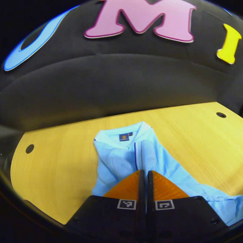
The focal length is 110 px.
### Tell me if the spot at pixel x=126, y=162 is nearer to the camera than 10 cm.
No.

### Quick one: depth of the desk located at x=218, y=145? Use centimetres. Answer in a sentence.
The z-distance from the camera to the desk located at x=218, y=145 is 21.2 cm.

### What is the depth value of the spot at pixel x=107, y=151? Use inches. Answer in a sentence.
From the lens, the spot at pixel x=107, y=151 is about 10.2 in away.

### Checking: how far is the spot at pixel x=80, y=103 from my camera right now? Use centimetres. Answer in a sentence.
The distance between the lens and the spot at pixel x=80, y=103 is 34.0 cm.

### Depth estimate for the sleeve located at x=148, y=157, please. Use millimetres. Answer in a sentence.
From the lens, the sleeve located at x=148, y=157 is about 169 mm away.

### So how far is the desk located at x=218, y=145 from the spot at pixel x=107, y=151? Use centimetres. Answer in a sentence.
The distance separating the desk located at x=218, y=145 and the spot at pixel x=107, y=151 is roughly 31.8 cm.

